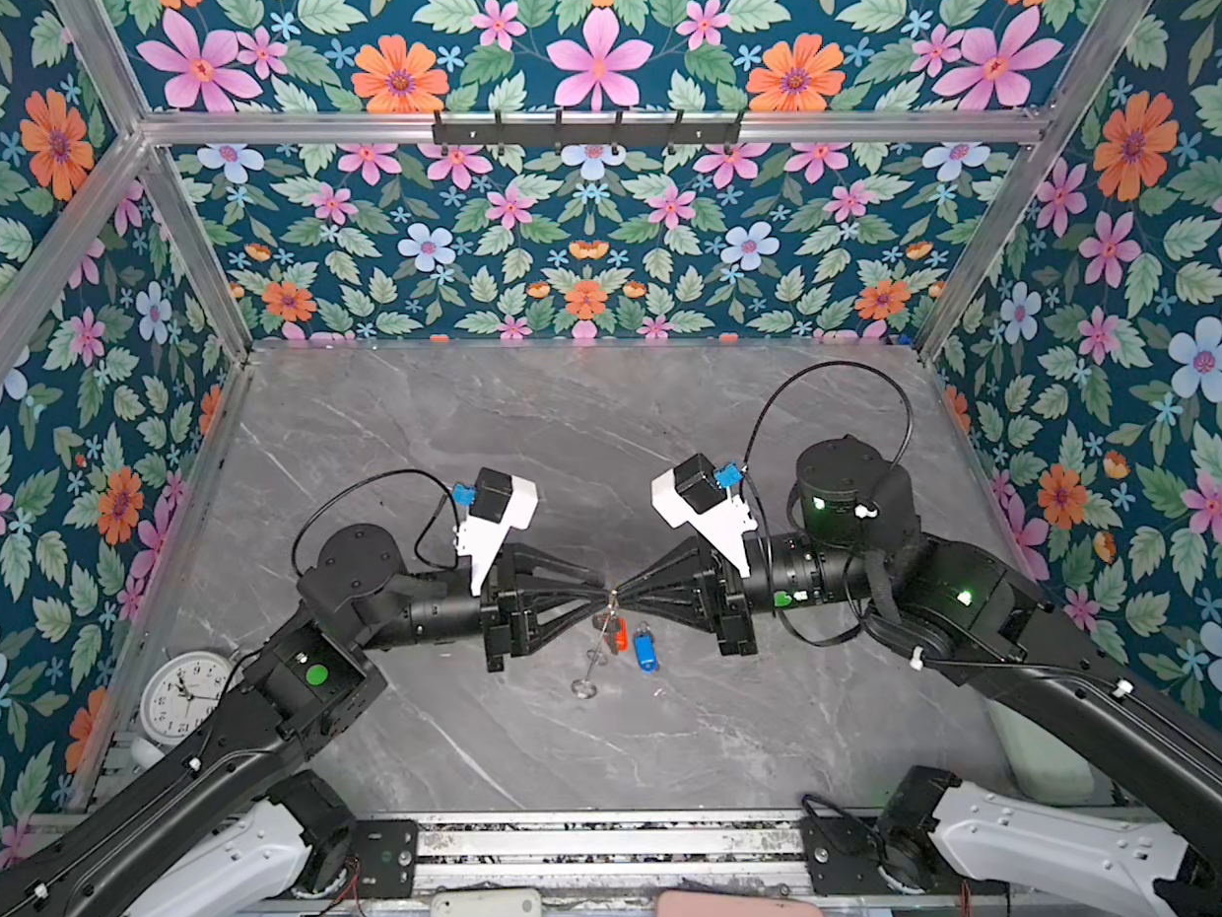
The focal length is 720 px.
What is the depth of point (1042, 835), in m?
0.565
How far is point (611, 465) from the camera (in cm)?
108.6
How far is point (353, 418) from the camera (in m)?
1.136
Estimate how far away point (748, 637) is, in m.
0.528
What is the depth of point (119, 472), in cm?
96.0
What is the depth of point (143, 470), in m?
1.014
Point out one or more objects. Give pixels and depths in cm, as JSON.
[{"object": "white alarm clock", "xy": [184, 687], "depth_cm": 83.1}]
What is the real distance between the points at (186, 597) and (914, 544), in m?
0.873
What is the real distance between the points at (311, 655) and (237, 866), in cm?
19.9
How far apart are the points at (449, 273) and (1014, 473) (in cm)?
90.6
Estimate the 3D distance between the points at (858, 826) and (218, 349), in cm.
114.5
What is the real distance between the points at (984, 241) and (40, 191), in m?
1.245
